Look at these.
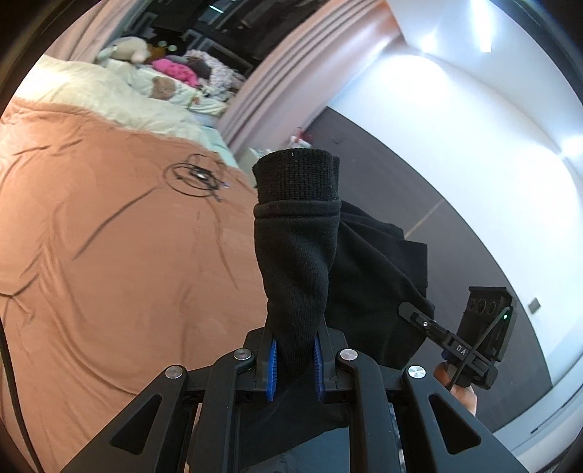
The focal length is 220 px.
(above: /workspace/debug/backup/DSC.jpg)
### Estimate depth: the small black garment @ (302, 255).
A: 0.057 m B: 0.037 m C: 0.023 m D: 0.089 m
D

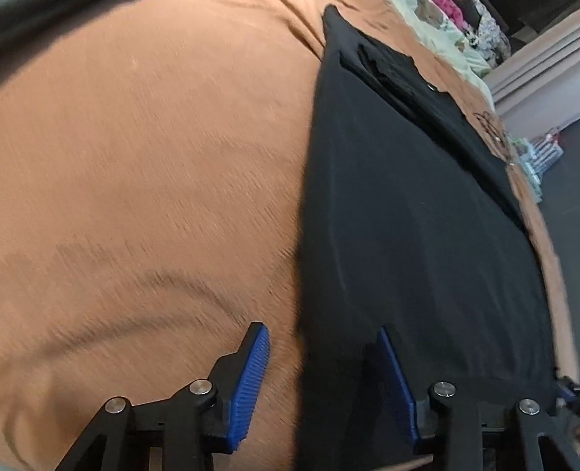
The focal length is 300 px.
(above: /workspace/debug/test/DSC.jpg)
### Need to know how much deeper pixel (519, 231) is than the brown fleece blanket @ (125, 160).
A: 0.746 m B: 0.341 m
B

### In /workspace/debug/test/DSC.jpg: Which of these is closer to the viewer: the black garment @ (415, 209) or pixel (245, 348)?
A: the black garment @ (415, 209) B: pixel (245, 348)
B

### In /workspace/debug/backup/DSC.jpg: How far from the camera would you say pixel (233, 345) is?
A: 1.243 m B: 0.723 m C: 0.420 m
C

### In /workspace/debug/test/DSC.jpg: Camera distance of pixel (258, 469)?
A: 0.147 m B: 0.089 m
B

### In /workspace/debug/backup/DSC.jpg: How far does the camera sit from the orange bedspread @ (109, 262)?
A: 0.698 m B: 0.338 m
B

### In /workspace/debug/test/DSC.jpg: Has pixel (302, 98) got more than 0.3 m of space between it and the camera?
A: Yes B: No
B

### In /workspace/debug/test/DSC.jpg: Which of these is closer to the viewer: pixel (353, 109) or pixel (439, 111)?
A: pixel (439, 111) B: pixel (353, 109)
B

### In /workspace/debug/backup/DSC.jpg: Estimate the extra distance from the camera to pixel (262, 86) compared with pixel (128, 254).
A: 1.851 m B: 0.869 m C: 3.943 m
B

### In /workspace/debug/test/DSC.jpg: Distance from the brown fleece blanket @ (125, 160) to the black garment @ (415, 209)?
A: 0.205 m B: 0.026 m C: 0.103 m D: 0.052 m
A

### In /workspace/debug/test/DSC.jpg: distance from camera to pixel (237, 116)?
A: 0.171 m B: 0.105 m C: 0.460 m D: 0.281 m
A

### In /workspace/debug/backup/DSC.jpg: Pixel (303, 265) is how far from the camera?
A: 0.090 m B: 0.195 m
A

